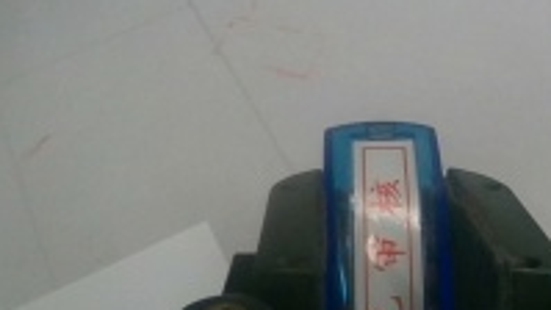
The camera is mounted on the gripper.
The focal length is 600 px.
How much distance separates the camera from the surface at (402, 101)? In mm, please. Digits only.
235
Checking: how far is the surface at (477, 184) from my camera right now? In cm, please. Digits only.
9.4
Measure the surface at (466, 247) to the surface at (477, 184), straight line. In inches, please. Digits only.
0.6
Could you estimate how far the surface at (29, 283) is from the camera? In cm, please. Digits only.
21.3
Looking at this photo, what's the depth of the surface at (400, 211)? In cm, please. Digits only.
9.0
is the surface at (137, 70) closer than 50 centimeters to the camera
Yes.
